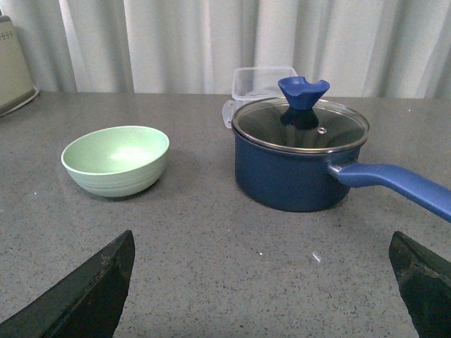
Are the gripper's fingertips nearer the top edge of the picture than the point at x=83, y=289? Yes
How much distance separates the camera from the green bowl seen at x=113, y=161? 45.2 cm
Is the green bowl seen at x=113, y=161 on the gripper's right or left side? Left
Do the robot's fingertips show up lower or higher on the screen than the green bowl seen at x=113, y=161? Lower
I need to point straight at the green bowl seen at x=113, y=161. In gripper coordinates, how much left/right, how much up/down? 18.0 cm to the left; 14.8 cm down
